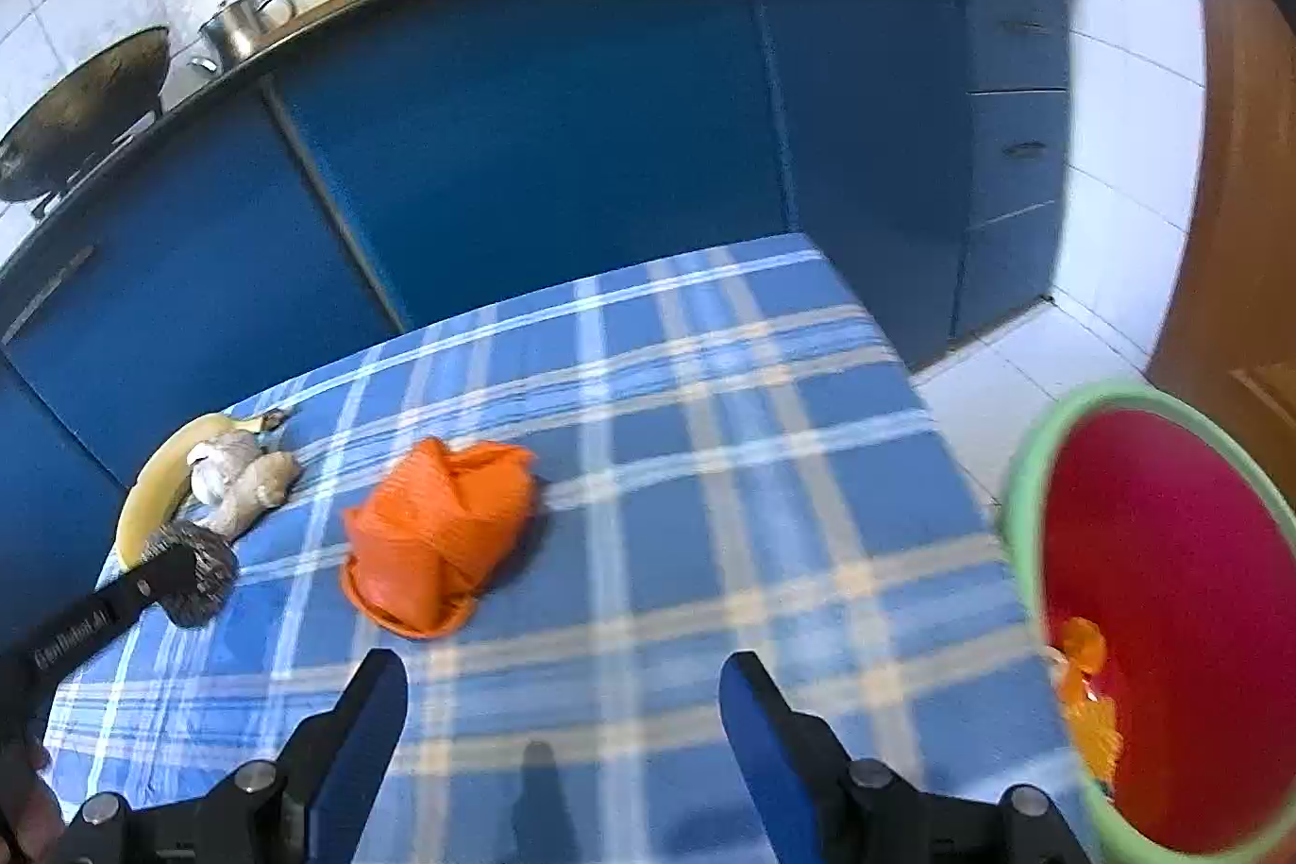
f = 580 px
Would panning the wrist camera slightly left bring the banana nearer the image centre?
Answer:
yes
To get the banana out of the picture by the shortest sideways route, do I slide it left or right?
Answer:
left
